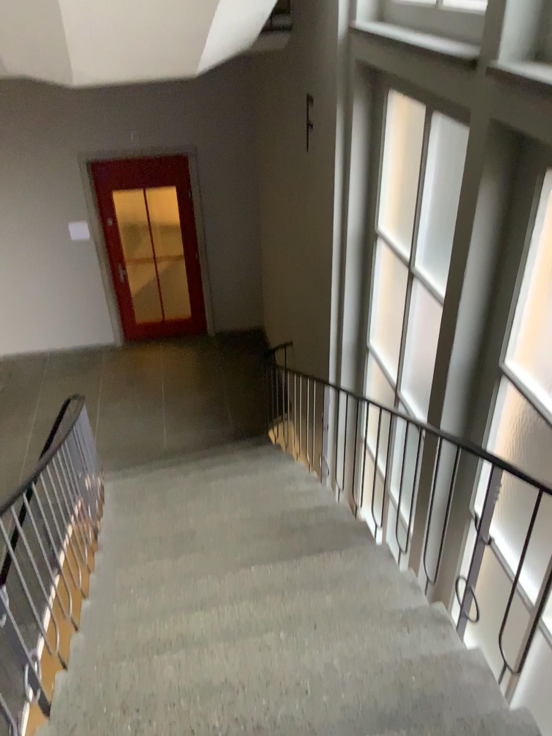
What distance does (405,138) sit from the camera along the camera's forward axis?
338 cm

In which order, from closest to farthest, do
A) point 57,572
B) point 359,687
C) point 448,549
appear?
point 359,687 → point 57,572 → point 448,549

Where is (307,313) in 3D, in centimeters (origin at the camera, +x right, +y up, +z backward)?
(26, 37, -489)

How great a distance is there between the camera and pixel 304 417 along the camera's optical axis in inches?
189

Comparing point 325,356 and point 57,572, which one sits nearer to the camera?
point 57,572

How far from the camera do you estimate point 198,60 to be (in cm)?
367

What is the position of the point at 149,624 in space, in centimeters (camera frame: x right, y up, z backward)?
(-56, -119, -275)

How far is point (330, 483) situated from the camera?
170 inches

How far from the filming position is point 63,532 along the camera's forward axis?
9.44ft

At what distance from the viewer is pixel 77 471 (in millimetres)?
3441

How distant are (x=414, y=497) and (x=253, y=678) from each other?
116 centimetres

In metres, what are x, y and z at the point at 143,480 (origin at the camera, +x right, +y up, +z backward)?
(-1.00, -0.92, -4.68)

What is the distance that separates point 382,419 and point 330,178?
5.82 ft

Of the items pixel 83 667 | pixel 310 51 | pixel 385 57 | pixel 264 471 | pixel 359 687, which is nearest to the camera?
pixel 359 687

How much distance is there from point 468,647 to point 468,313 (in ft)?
4.35

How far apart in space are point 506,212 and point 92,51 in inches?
94.4

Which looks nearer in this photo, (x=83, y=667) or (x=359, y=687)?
(x=359, y=687)

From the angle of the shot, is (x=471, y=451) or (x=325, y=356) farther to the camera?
(x=325, y=356)

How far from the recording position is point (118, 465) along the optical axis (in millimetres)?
4871

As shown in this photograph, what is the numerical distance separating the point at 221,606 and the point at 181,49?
2948 millimetres

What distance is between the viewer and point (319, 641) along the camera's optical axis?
2.45 meters

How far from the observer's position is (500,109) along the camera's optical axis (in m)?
2.01

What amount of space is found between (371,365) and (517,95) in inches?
111
